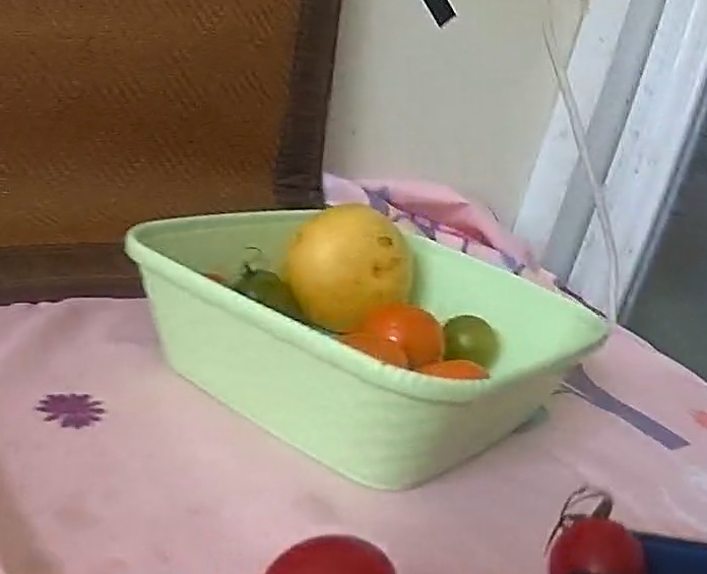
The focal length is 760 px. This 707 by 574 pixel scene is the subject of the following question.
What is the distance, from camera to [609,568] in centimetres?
17.4

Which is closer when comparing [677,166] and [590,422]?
[590,422]

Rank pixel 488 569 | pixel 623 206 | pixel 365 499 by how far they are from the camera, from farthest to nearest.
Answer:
pixel 623 206 > pixel 365 499 > pixel 488 569

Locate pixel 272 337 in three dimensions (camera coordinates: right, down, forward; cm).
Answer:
(-2.7, 1.7, 25.8)

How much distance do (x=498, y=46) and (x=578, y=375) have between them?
32.0cm

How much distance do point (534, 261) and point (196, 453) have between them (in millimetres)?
431

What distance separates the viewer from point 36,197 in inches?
16.60

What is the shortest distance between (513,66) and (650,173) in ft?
0.483

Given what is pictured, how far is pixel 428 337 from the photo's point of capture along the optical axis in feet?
1.092

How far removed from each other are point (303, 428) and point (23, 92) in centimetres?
26.7

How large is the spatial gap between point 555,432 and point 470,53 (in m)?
0.364

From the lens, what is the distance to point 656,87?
0.606 m

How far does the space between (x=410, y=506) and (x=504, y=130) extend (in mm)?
469

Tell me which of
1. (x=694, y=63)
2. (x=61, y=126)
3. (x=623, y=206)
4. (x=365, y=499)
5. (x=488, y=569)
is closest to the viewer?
(x=488, y=569)

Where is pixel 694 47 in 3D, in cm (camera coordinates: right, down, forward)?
(28.0, -21.0, 56.7)

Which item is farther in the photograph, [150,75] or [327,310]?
[150,75]

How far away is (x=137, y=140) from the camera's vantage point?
17.61 inches

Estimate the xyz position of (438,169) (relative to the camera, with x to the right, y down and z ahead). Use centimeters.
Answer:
(7.1, -10.0, 63.3)

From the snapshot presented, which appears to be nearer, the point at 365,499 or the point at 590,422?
the point at 365,499

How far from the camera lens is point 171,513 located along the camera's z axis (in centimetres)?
22.4

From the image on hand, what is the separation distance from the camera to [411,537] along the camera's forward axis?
0.242m

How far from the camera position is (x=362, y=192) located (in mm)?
544

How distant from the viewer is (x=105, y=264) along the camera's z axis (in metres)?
0.394
